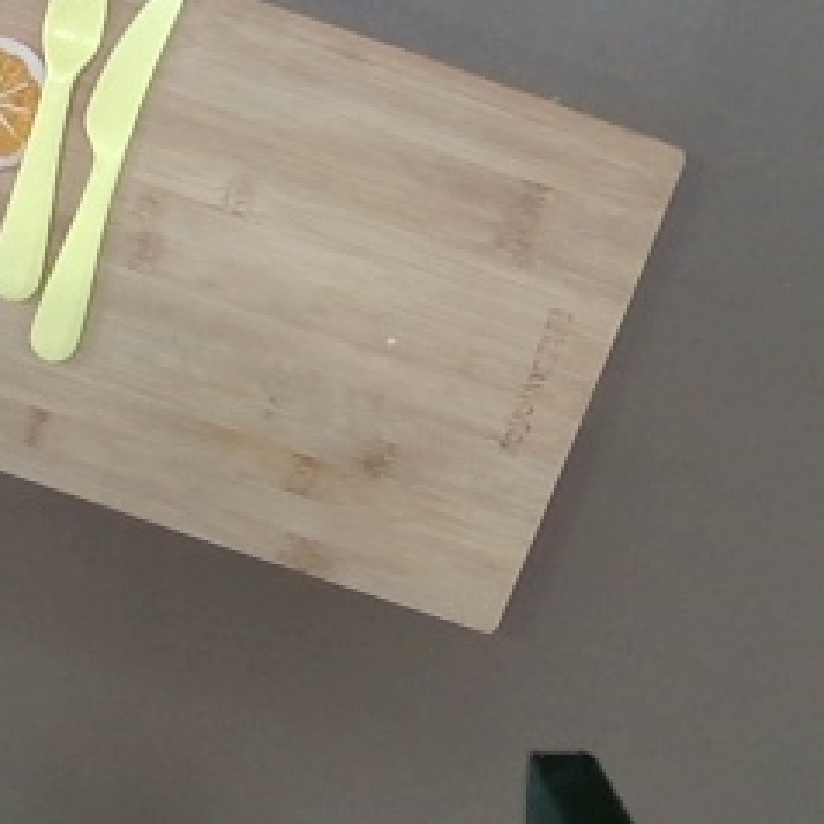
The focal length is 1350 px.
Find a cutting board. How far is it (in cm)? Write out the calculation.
Location: (261, 278)
Edge pixels: (163, 524), (333, 29)
Apparent span = sqrt((333 - 163)**2 + (524 - 29)**2) = 523 px
Real span ~ 23.6 cm
Depth = focal length * real span / apparent span = 1350 * 23.6 / 523 = 60.9 cm
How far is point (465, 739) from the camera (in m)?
0.641
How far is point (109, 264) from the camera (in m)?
0.600
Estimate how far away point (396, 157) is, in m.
0.586
